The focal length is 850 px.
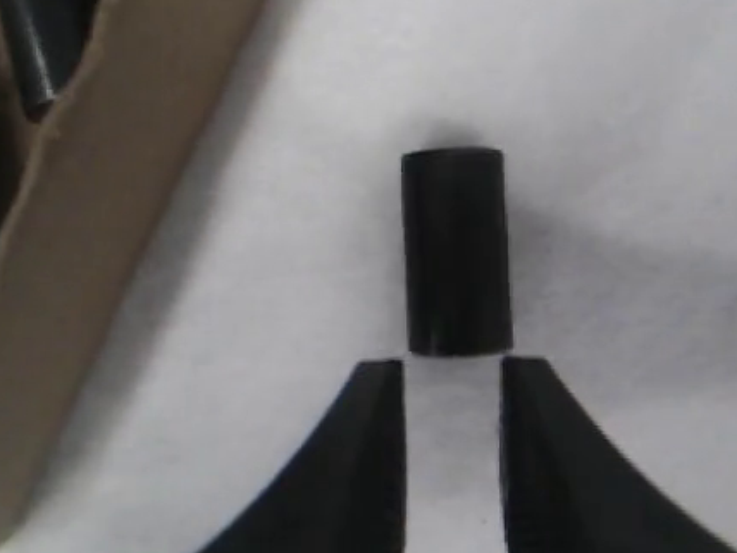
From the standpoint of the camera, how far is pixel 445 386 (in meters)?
0.15

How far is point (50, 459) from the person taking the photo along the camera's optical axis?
0.514ft

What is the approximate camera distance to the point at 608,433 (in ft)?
0.51

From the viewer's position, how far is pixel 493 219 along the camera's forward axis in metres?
0.14

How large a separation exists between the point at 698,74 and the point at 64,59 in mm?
110

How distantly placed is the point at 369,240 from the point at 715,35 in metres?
0.07

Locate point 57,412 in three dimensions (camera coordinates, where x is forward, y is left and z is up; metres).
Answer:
(0.151, 0.051, -0.022)

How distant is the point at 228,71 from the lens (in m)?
0.15

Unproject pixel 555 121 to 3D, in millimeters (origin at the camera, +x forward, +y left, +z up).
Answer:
(153, -34, 28)

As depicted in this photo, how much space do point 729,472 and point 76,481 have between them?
0.12 m

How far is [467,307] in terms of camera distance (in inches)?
5.44

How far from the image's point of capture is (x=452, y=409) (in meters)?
0.15

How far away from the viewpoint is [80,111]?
11.2 cm

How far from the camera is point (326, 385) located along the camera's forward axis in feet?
0.51

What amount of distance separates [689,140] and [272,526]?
0.359 ft

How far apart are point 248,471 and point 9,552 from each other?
0.139 ft

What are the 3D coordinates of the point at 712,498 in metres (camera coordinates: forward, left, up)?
(0.154, -0.062, -0.040)
